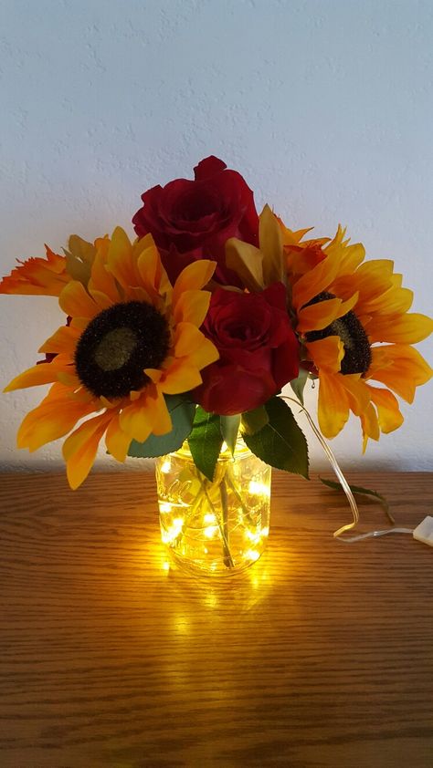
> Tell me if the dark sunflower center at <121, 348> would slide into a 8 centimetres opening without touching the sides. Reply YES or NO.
YES
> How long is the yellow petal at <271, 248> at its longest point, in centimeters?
4.8 centimetres
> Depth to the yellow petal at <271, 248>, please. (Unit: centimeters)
53.0 centimetres
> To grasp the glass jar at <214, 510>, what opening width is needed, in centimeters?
8.6 centimetres
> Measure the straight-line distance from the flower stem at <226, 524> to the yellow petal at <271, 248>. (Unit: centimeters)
22.2 centimetres
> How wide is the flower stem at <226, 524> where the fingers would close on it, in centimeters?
0.4 centimetres
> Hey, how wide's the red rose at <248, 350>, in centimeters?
8.2 centimetres
